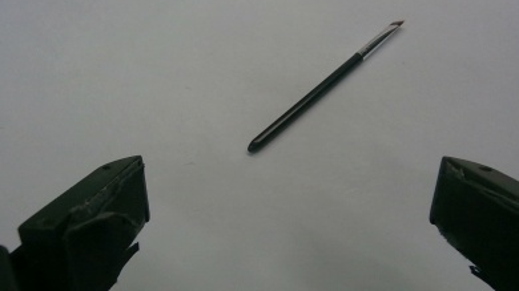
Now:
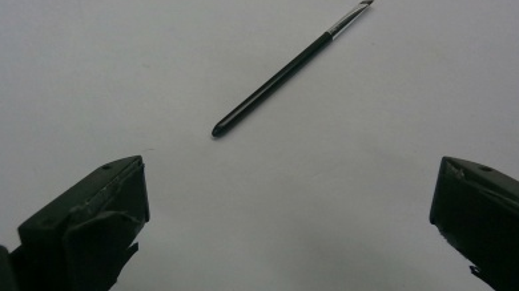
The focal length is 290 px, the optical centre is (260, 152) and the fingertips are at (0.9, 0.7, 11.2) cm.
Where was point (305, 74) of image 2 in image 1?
[336, 93]
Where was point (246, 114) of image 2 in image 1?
[280, 132]
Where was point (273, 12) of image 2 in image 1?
[305, 36]
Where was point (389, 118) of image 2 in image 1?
[420, 135]
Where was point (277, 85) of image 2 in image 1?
[310, 104]
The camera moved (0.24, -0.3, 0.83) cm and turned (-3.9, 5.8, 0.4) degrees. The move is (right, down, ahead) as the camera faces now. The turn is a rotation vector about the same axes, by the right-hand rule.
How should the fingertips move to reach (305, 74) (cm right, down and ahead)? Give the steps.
Match in image 1: (336, 93)
Lens distortion: small
Without the rotation = (336, 93) rotated by (3.9, -5.8, -0.4) degrees = (306, 73)
Shift in x = 306 - 305 = 1 px, too small to triangulate
Depth by eye ≈ 18.7 cm
Right of the camera = (x - centre x) · depth / focal length = (305 - 260) · 18.7 / 290 = 2.9 cm
Down from the camera = (y - centre y) · depth / focal length = (74 - 152) · 18.7 / 290 = -5.0 cm
Offset = (right, down, depth) - fingertips = (2.9, -5.0, 18.7) - (0.9, 0.7, 11.2) = (2.0, -5.7, 7.5) cm
Between the fingers? no
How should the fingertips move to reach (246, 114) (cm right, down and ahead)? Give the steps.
Match in image 1: (280, 132)
Lens distortion: small
Without the rotation = (280, 132) rotated by (3.9, -5.8, -0.4) degrees = (250, 112)
Shift in x = 250 - 246 = 4 px, too small to triangulate
Depth by eye ≈ 17.6 cm
Right of the camera = (x - centre x) · depth / focal length = (246 - 260) · 17.6 / 290 = -0.8 cm
Down from the camera = (y - centre y) · depth / focal length = (114 - 152) · 17.6 / 290 = -2.3 cm
Offset = (right, down, depth) - fingertips = (-0.8, -2.3, 17.6) - (0.9, 0.7, 11.2) = (-1.7, -3.0, 6.4) cm
Between the fingers? no
